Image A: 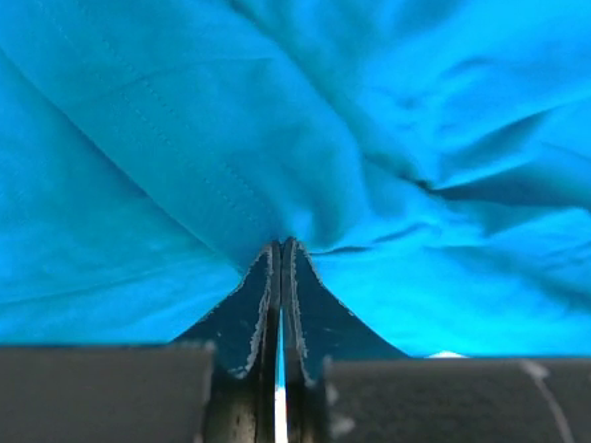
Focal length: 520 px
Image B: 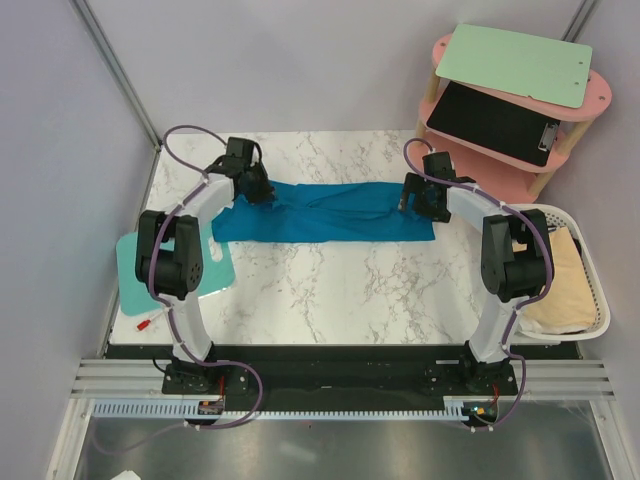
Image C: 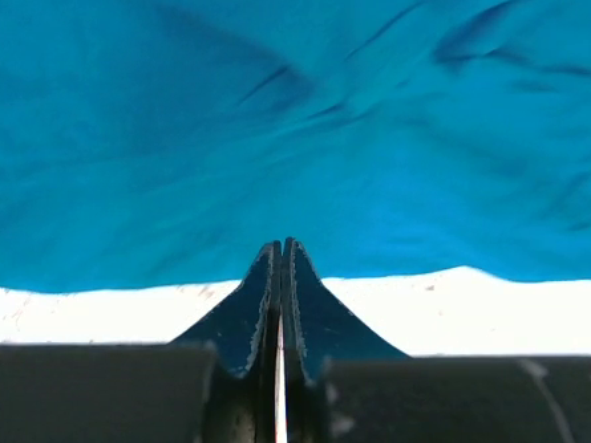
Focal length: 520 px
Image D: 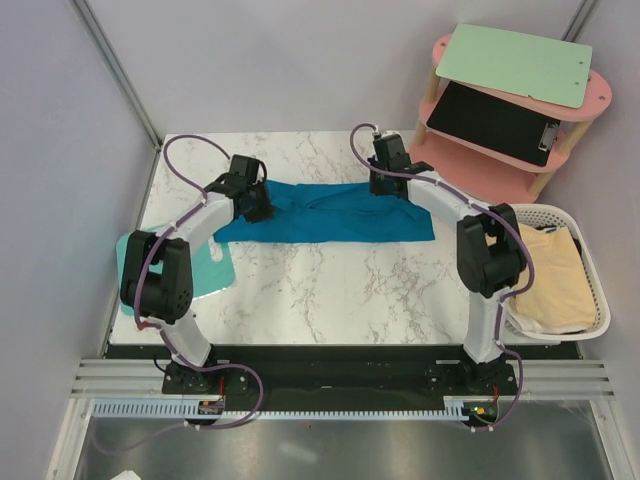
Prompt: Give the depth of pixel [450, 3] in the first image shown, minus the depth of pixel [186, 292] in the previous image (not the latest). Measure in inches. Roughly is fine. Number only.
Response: -3

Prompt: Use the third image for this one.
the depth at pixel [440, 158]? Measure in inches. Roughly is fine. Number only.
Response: 9

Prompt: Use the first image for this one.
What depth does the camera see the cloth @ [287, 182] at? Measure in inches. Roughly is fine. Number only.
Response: 6

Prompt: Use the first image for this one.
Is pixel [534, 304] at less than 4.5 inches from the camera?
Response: no

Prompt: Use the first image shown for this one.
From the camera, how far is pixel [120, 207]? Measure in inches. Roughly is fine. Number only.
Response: 6

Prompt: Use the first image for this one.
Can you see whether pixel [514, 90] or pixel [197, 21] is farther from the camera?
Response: pixel [514, 90]

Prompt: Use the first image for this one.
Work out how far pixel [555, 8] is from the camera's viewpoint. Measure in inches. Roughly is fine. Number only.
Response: 7

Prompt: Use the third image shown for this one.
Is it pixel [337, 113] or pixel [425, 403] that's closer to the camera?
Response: pixel [425, 403]

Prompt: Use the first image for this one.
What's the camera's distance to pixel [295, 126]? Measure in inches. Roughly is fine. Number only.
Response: 6

